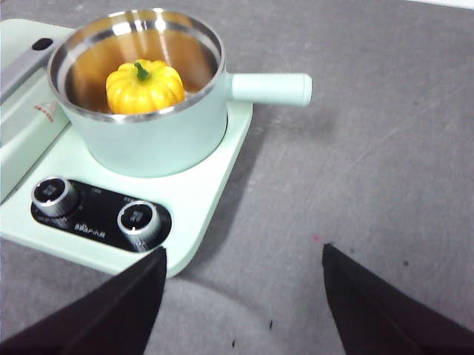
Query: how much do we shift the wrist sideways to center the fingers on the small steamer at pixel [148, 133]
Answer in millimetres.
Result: 80 mm left.
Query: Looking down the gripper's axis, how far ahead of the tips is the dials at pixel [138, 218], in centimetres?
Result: Looks like 14.9 cm.
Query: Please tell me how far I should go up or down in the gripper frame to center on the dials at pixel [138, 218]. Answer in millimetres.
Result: It's 65 mm down.
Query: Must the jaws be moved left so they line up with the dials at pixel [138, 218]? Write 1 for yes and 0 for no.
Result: 1
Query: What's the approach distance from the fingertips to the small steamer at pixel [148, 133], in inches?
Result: Something like 6.7 in.
